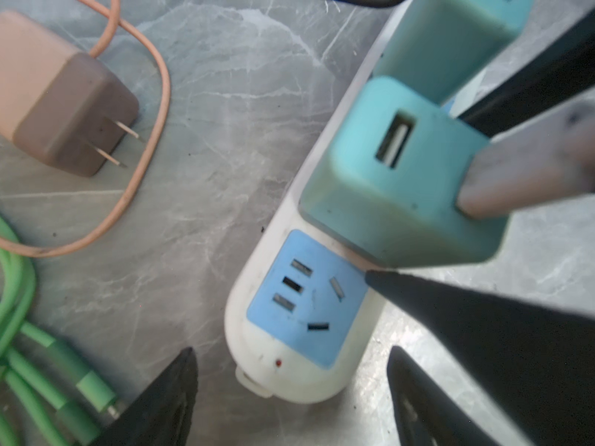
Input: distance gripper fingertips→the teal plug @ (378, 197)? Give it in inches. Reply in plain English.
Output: Close to 2.8 in.
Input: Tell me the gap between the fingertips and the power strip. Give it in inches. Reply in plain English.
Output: Estimated at 0.9 in.
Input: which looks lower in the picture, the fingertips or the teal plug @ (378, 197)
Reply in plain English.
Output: In the picture, the fingertips appear lower than the teal plug @ (378, 197).
